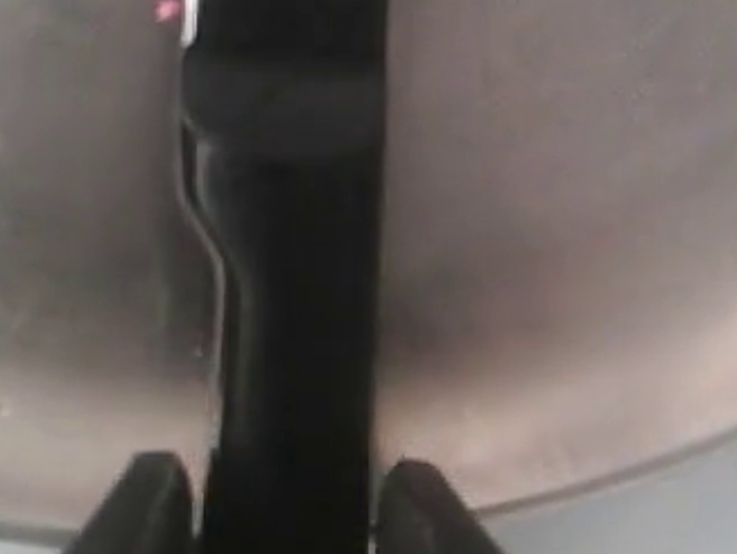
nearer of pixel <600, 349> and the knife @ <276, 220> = knife @ <276, 220>
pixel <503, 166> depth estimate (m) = 0.129
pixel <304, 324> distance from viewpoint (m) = 0.116
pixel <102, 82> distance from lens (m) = 0.122
